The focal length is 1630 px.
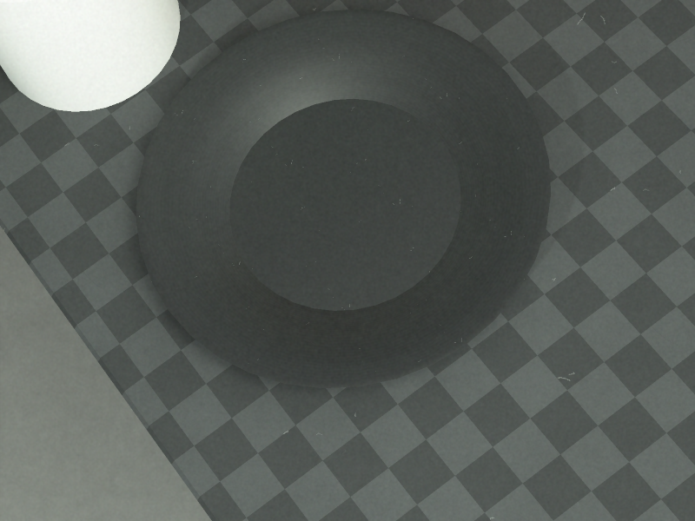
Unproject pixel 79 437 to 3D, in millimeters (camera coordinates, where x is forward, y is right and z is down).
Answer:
(1559, -256, 169)

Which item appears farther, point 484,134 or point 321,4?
point 321,4

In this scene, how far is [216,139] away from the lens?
742 millimetres

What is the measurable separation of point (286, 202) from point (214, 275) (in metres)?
0.048

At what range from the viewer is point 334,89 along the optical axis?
29.49 inches

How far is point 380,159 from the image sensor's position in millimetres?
734

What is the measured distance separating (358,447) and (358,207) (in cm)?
10.9

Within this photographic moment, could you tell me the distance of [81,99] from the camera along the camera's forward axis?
0.758 metres

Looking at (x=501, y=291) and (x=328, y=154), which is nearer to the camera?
(x=501, y=291)

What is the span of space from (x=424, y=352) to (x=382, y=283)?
0.043 meters

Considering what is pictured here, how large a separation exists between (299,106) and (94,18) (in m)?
0.103

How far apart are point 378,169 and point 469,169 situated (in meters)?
0.041

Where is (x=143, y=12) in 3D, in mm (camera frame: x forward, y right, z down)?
(732, -91, -111)

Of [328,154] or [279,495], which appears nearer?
[279,495]

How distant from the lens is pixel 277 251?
72.3cm

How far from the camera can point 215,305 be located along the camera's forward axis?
707 mm

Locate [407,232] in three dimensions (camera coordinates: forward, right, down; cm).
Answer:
(71.8, 2.7, -1.2)

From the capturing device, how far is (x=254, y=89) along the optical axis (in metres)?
0.749

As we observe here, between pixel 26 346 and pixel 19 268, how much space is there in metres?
0.085

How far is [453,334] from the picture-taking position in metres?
0.685

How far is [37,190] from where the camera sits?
75.5 centimetres
